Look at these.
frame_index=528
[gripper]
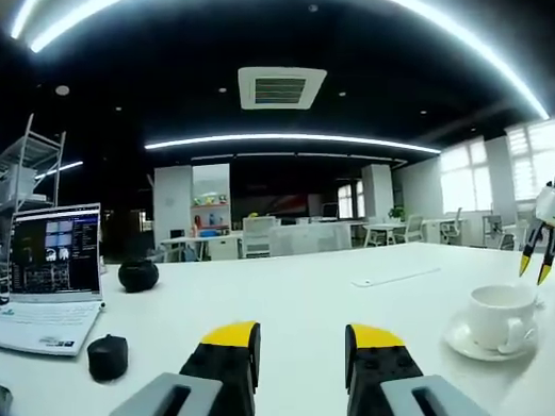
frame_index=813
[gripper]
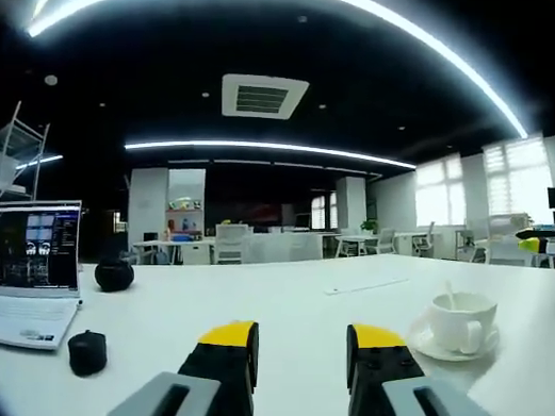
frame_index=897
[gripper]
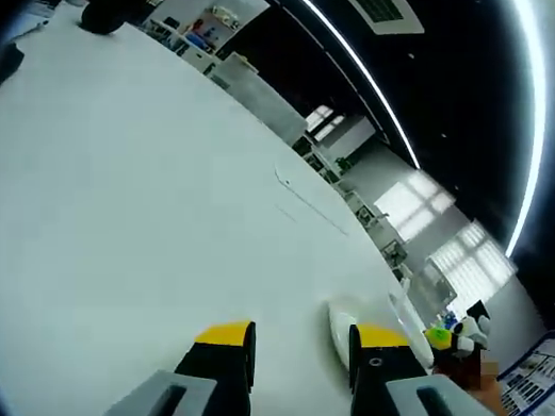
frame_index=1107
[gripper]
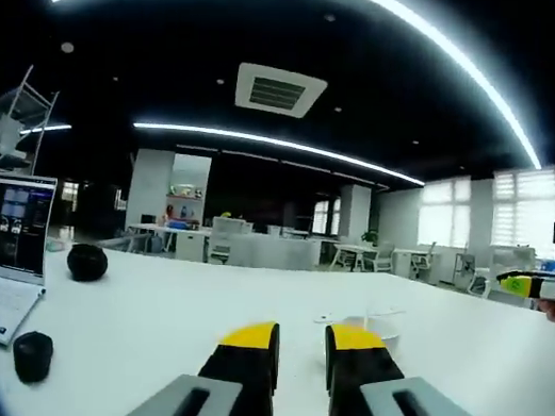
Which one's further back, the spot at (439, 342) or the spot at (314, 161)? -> The spot at (314, 161)
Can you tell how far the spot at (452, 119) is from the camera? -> 2.17 metres
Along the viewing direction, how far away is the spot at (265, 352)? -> 0.08 metres
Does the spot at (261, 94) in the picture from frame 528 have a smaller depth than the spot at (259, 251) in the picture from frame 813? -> No
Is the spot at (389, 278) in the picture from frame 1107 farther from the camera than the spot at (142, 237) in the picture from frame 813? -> No
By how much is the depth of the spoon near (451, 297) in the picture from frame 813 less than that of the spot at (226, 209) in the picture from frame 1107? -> 4.93 metres
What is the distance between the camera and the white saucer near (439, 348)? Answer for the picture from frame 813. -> 0.20 metres
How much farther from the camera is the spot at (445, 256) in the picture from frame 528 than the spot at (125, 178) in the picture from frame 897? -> 0.53 metres
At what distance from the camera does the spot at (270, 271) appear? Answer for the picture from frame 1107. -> 0.99 metres
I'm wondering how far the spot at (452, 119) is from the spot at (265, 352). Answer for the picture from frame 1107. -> 3.37 metres
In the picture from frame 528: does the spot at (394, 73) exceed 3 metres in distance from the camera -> No
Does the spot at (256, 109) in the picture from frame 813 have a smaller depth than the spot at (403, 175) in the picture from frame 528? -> Yes
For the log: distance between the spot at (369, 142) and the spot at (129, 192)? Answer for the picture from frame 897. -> 7.37 metres
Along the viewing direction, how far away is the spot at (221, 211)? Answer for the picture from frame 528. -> 4.09 metres
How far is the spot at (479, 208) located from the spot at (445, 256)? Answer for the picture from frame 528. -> 4.78 metres
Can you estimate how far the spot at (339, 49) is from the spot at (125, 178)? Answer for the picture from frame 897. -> 4.88 metres
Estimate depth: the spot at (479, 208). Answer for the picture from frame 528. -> 3.52 metres
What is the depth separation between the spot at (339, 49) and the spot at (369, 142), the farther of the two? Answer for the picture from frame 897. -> 2.94 metres
